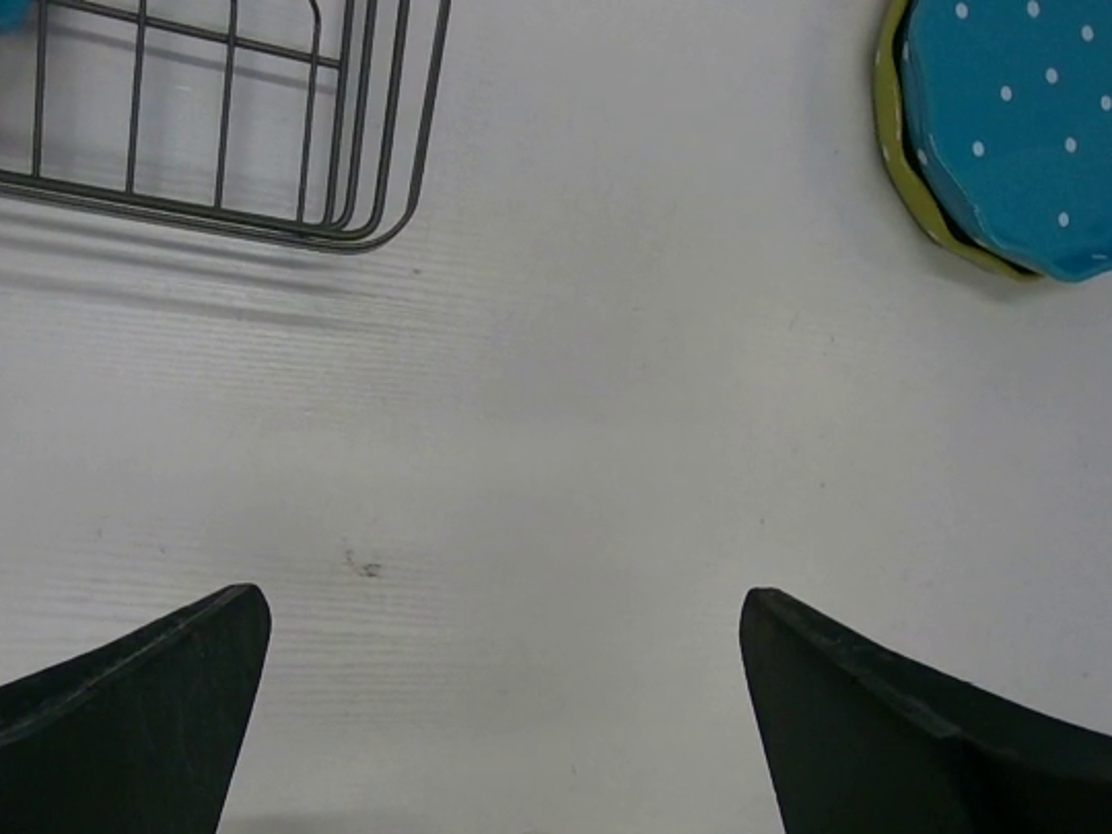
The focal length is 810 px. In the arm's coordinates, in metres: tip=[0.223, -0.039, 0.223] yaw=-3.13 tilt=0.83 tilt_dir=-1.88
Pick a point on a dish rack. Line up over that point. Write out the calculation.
Dish rack: at (130, 200)
Spot straight below the gripper: (365, 497)
Error right in the picture ≈ -0.086 m
Error up in the picture ≈ 0.114 m
Picture right, in the arm's axes = (cos(yaw), sin(yaw)) = (cos(-3.13), sin(-3.13)) = (-1.000, -0.012)
Picture up, in the arm's axes = (-sin(yaw), cos(yaw)) = (0.012, -1.000)
Move = error right × picture right + error up × picture up = -0.086 × (-1.000, -0.012) + 0.114 × (0.012, -1.000) = (0.087, -0.113) m
New position = tip + move = (0.223, -0.039) + (0.087, -0.113) = (0.310, -0.152) m
Distance to move = √(0.087² + (-0.113)²) = 0.143 m
Lined up already (within 0.02 m)? 0.143 ≥ 0.02, so no
